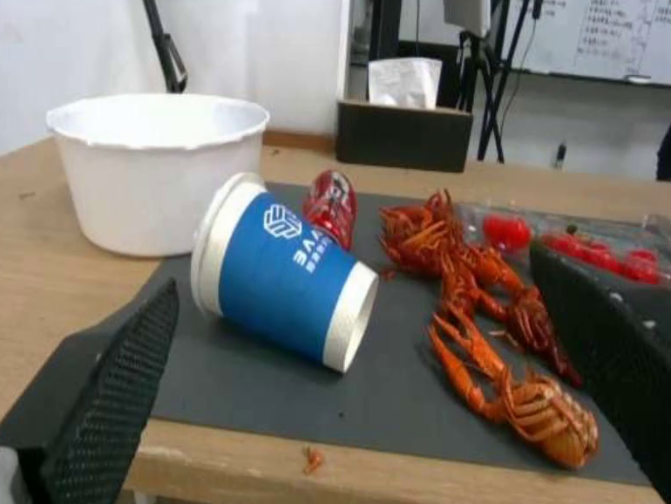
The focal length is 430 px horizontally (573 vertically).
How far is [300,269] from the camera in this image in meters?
0.281

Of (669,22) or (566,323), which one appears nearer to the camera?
(566,323)

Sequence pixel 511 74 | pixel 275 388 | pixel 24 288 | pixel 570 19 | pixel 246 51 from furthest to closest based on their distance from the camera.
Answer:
1. pixel 511 74
2. pixel 570 19
3. pixel 246 51
4. pixel 24 288
5. pixel 275 388

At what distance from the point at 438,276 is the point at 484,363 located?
124mm

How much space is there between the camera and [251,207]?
295 millimetres

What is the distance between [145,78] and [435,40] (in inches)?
79.13

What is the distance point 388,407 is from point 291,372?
6.7cm

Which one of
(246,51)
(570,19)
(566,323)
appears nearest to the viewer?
(566,323)

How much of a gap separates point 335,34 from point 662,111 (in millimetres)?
2795

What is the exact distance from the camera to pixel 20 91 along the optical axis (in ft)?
2.700

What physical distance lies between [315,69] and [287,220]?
1.655ft

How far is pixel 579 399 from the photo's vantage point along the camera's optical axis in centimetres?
29.9

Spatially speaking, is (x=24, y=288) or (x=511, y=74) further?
(x=511, y=74)

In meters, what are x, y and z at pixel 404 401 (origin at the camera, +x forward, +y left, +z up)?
(0.281, -0.044, -0.073)

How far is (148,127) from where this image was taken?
528 millimetres

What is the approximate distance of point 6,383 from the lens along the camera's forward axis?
26.5cm

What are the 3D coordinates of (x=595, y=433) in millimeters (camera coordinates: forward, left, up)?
(245, -145, -76)

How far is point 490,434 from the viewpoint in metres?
0.265

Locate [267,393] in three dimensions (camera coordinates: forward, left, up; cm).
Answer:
(27.5, 4.5, -6.9)

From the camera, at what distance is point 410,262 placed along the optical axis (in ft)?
1.363

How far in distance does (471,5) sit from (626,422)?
1.365m

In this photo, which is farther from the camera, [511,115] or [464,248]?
[511,115]

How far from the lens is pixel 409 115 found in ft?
2.326
